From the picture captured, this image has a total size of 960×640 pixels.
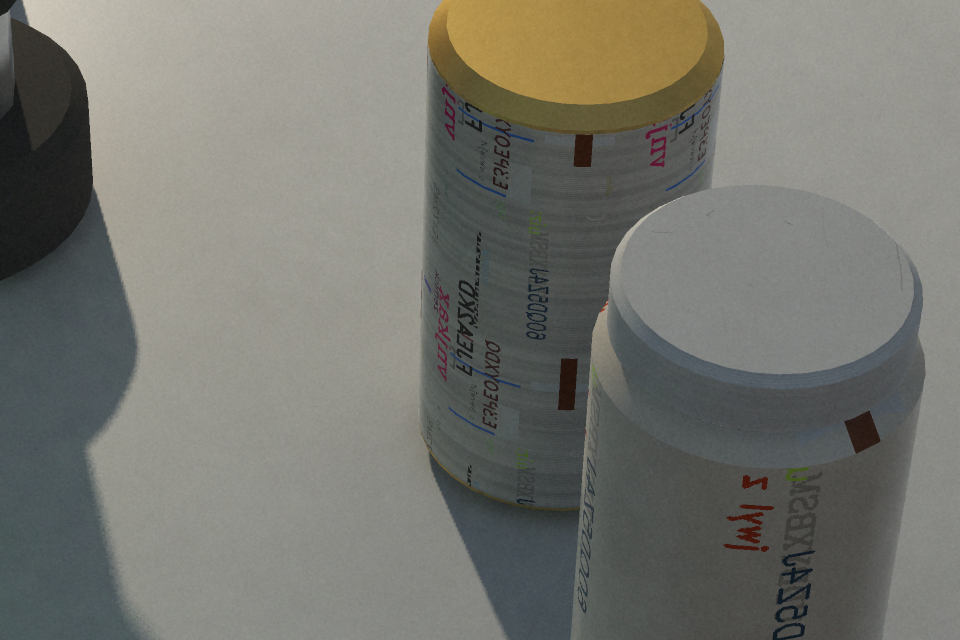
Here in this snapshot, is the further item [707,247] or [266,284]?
[266,284]

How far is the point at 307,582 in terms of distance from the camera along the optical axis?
756mm

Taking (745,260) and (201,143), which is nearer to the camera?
(745,260)

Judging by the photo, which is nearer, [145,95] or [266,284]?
[266,284]

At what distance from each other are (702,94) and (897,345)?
111mm

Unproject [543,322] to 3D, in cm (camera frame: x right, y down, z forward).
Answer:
(1.4, 0.1, 73.3)

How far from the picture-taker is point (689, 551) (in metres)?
0.64

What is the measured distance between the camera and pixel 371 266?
84.3 cm

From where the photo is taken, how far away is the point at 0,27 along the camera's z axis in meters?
0.81

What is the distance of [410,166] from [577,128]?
0.18 m

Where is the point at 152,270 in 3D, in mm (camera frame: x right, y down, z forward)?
(-85, -13, 839)

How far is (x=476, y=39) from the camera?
0.71 metres

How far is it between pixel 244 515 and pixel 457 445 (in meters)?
0.05

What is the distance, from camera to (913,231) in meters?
0.86

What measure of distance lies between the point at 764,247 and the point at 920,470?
172 millimetres

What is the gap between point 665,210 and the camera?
0.64 m

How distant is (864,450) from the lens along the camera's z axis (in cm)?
62.2
